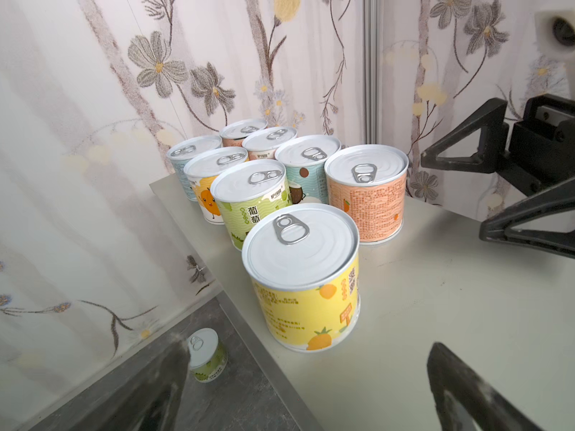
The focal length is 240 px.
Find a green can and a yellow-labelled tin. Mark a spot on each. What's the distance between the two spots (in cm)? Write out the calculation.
Green can: pixel (249, 190), depth ~ 22.0 cm
Yellow-labelled tin: pixel (299, 253), depth ~ 14.5 cm
Gap across the image ~ 6.4 cm
Depth gap = 22.0 - 14.5 = 7.5 cm
Distance = sqrt(gap across the image**2 + depth gap**2) = sqrt(6.4**2 + 7.5**2) = 9.9 cm
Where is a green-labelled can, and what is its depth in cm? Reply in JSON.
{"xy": [206, 349], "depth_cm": 48.1}
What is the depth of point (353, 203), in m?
0.206
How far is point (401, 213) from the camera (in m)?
0.228
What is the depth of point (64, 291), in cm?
47.9
